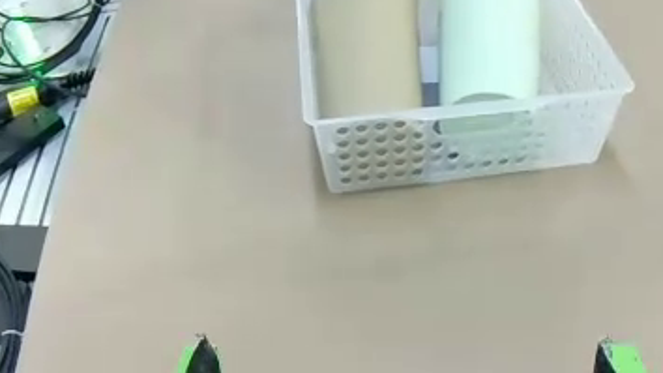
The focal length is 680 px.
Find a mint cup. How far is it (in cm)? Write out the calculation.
Pixel: (491, 25)
Endpoints: (439, 27), (540, 27)
Size in the image = 540 - 439 = 101 px
Actual size ≈ 7.3 cm
Depth = focal length × actual size / size in the image = 680 × 7.3 / 101 = 49.1 cm
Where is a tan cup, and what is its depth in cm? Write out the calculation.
Pixel: (368, 32)
Endpoints: (314, 41), (417, 35)
Size in the image = √((417 - 314)² + (41 - 35)²) = 103 px
Actual size ≈ 7.3 cm
Depth = focal length × actual size / size in the image = 680 × 7.3 / 103 = 48.2 cm
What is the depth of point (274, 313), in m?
0.384
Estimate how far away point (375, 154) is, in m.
0.427
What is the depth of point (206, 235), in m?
0.430
